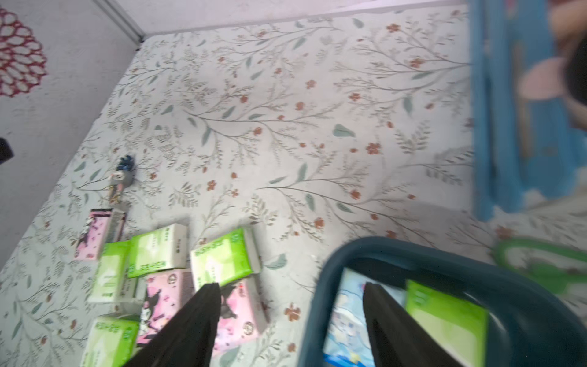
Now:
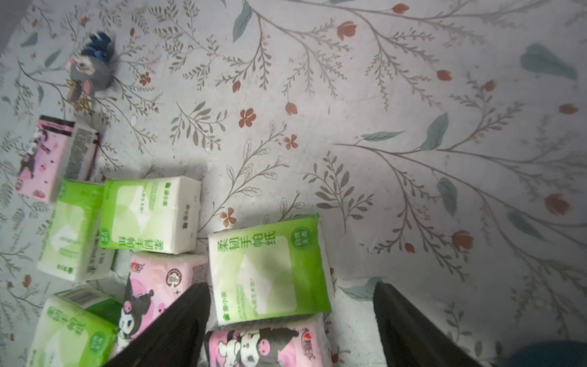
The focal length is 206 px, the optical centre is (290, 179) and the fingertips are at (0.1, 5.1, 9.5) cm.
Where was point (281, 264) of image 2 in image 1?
[226, 253]
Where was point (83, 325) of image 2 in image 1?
[118, 326]
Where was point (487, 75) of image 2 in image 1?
[320, 141]
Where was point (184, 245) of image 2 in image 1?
[178, 262]
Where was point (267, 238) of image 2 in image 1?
[219, 242]
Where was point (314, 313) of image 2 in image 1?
[246, 276]
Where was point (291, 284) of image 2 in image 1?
[231, 262]
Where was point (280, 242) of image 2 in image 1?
[225, 242]
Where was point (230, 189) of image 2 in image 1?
[204, 227]
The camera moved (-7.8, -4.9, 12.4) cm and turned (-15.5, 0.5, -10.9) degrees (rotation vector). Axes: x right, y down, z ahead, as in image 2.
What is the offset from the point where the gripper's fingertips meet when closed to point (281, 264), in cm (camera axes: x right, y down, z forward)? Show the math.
Same point in image 1: (226, 253)
Lens distortion: small
Corrected for the turn = (226, 253) rotated by (15.5, -0.5, 10.9) degrees = (220, 182)
Disparity in y = 182 − 264 = -82 px
Pixels from centre = 182 − 179 = 3 px
Depth = (focal length × move down − pixels from centre × move ahead) ÷ disparity = (206 × (-4.9) − 3 × 12.4) ÷ (-82) = (-1009.4 − 37.2) ÷ (-82) = -1046.6 ÷ (-82) = 12.8 cm
Right of the camera ≈ -0.6 cm
Down from the camera ≈ 4.9 cm
Offset = (right, down, depth) − fingertips = (-0.6, 4.9, 12.8) − (0.1, 5.1, 9.5) = (-0.7, -0.2, 3.3) cm
Between the fingers? no
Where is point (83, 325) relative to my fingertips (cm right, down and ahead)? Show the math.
Same point in image 1: (118, 326)
Lens distortion: small
Corrected for the turn = (118, 326) rotated by (15.5, -0.5, 10.9) degrees = (118, 225)
Disparity in y = 225 − 325 = -100 px
Pixels from centre = 225 − 179 = 46 px
Depth = (focal length × move down − pixels from centre × move ahead) ÷ disparity = (206 × (-4.9) − 46 × 12.4) ÷ (-100) = (-1009.4 − 570.4) ÷ (-100) = -1579.8 ÷ (-100) = 15.8 cm
Right of the camera ≈ -15.9 cm
Down from the camera ≈ 10.5 cm
Offset = (right, down, depth) − fingertips = (-15.9, 10.5, 15.8) − (0.1, 5.1, 9.5) = (-16.0, 5.4, 6.3) cm
Between the fingers? no
